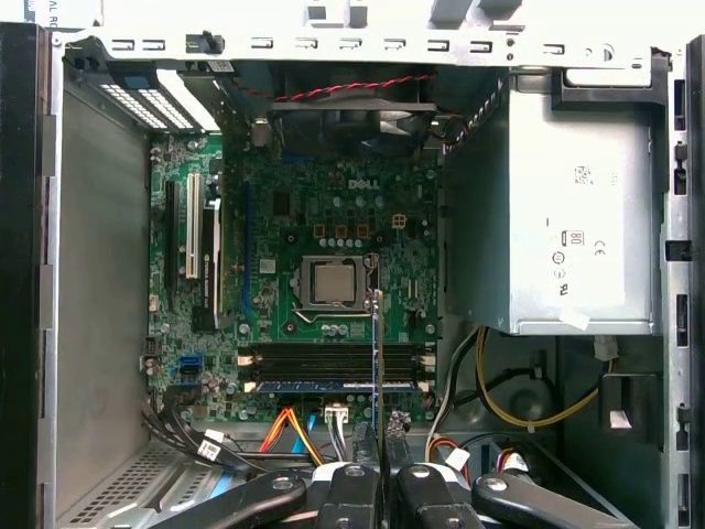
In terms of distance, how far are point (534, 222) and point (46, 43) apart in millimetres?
266

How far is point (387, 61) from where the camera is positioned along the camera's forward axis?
0.217m

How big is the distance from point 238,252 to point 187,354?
101mm

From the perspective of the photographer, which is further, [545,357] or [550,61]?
[545,357]

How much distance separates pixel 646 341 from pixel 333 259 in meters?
0.225

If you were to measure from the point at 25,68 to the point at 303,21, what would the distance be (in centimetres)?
24.2

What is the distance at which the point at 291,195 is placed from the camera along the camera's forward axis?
371 mm

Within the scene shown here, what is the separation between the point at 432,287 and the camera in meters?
0.373

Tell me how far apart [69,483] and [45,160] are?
0.195 meters

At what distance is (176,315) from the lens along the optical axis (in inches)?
14.37

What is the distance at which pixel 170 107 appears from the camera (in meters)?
0.313

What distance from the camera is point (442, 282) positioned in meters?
0.378

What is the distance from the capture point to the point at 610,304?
0.231 meters

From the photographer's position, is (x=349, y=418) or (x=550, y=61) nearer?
(x=550, y=61)

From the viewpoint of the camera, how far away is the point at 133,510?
0.846ft

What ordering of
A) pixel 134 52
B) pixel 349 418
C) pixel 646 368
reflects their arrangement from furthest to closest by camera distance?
pixel 349 418, pixel 646 368, pixel 134 52

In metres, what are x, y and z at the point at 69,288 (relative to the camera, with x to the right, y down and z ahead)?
(-0.174, 0.011, 0.269)

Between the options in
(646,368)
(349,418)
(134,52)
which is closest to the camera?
(134,52)

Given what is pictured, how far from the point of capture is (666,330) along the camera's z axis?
0.224 meters

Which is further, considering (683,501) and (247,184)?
(247,184)

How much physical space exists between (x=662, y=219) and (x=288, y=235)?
0.259 metres

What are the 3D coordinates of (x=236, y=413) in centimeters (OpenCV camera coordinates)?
(-9.6, 12.0, 36.5)

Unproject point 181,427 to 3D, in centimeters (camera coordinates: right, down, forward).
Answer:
(-11.9, 11.0, 30.4)
